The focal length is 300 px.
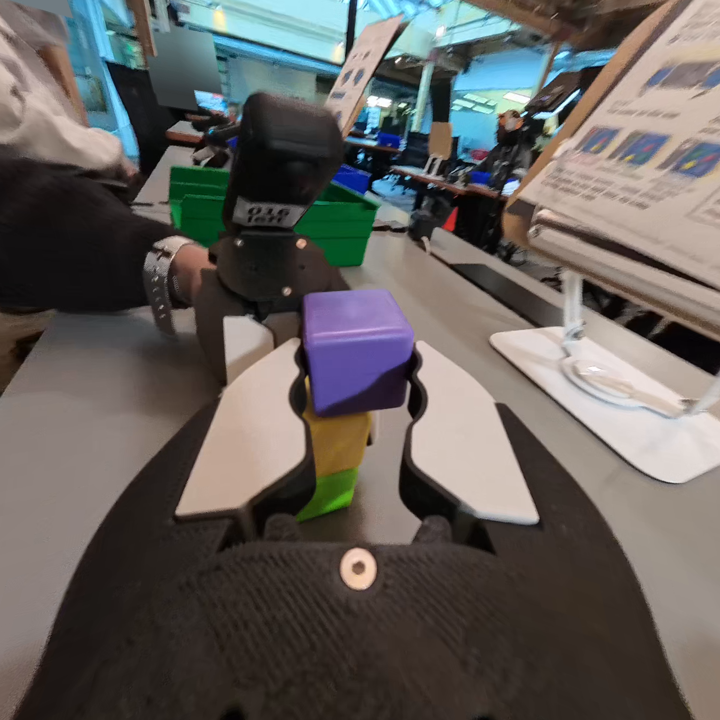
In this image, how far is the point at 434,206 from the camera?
748 millimetres

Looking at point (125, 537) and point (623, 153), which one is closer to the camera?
point (125, 537)

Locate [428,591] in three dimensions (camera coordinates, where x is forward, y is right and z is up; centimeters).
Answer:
(4.8, 1.1, -3.7)

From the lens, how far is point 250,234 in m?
0.20

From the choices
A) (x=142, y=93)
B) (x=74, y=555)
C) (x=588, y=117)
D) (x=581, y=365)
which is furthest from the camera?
(x=142, y=93)

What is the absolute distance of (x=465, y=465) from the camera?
0.240 feet

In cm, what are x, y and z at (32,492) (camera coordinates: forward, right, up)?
(17.6, -19.2, -7.8)

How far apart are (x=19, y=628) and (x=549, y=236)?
43.0cm

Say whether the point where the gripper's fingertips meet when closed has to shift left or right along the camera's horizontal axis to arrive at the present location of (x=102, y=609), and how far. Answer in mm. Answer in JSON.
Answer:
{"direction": "left", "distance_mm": 41}

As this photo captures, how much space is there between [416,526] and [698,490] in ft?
0.82

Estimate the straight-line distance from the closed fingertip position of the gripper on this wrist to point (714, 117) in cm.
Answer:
31.4

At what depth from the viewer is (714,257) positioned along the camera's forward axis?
0.20m

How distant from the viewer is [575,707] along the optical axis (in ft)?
0.12

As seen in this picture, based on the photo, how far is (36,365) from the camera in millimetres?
252

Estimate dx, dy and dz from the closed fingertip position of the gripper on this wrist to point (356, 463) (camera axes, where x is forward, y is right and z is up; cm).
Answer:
(1.7, -0.1, -6.3)

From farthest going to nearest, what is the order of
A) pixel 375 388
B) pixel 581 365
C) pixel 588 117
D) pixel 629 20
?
pixel 629 20, pixel 581 365, pixel 588 117, pixel 375 388

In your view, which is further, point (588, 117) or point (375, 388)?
point (588, 117)

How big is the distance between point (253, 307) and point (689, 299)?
28.8 centimetres

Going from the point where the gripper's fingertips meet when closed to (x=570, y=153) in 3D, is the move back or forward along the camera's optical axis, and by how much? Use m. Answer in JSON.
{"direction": "forward", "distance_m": 0.149}

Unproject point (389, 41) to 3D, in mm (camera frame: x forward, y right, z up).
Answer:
(927, 90, 978)

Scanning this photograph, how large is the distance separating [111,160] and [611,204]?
111.3 centimetres

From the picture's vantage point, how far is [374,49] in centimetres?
98.5

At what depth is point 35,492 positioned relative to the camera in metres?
0.18

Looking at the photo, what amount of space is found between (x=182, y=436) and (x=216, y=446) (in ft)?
0.04

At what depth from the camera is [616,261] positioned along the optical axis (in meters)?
0.24

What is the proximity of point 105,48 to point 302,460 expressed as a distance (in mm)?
7298
